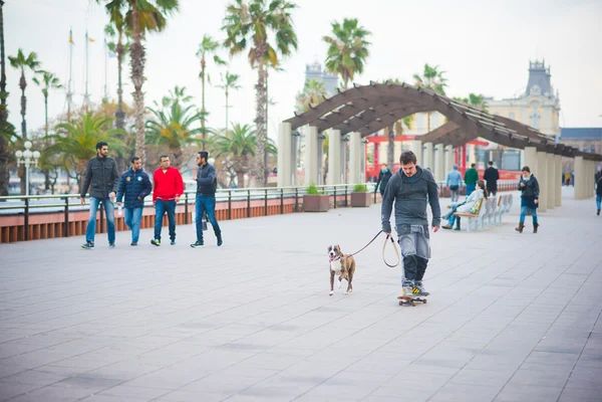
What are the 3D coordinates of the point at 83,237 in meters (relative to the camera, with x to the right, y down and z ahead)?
(-4.76, 0.80, 18.08)

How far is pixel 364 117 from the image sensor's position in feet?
119

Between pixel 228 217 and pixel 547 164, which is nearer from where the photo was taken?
pixel 228 217

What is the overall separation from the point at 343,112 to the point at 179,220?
1306 cm

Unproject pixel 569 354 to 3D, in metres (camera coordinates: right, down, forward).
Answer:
(2.13, 1.22, 6.56)

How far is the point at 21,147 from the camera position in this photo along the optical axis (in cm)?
6681

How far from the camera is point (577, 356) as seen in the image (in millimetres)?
6496

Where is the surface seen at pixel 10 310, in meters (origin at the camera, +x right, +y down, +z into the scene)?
(-2.99, 1.12, 8.51)

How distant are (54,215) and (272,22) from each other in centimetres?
2513

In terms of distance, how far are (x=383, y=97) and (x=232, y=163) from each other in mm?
47880

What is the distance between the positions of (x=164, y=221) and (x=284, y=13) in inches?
876

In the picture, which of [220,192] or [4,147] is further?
[4,147]

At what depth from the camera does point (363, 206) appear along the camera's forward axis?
34.2m

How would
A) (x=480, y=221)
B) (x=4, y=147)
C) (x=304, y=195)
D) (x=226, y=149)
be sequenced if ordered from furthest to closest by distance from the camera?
(x=226, y=149), (x=4, y=147), (x=304, y=195), (x=480, y=221)

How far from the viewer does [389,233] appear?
30.0 feet

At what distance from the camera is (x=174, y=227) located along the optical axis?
1622 cm

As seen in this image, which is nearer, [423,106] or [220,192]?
[220,192]

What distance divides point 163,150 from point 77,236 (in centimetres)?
5459

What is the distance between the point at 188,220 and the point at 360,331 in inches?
615

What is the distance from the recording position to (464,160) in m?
75.1

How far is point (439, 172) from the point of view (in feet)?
165

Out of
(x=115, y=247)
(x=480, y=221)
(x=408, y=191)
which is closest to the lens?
(x=408, y=191)

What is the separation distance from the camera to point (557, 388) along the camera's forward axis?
216 inches
